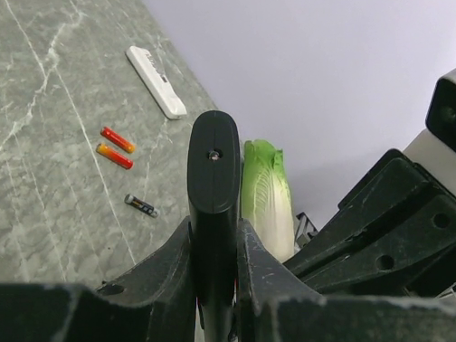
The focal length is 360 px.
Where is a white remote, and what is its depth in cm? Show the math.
Location: (155, 80)
Edge pixels: (133, 46), (179, 117)
Size in the image = √((179 - 133)² + (117 - 46)²) = 85 px
True size ≈ 13.4 cm
Distance from the camera = focal length · true size / size in the image = 360 · 13.4 / 85 = 56.8 cm
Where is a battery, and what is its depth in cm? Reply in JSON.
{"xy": [148, 209], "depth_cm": 39.5}
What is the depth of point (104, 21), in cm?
56.2
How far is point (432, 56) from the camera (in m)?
0.657
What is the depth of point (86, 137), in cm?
38.6
